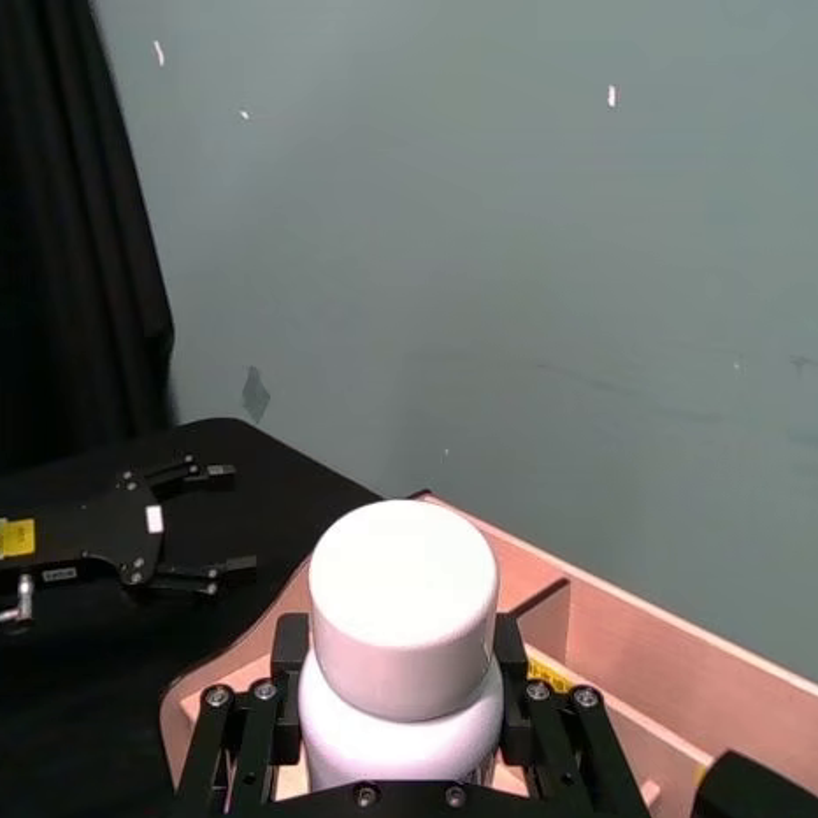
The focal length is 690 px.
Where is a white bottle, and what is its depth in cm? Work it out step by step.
Pixel: (401, 676)
Edge pixels: (314, 646), (492, 639)
Apparent size = sqrt((492 - 314)**2 + (646 - 639)**2) = 178 px
True size ~ 3.1 cm
Distance = focal length * true size / apparent size = 690 * 3.1 / 178 = 12.0 cm
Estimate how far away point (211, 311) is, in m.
0.924
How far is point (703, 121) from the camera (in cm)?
38.2
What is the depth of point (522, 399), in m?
0.542
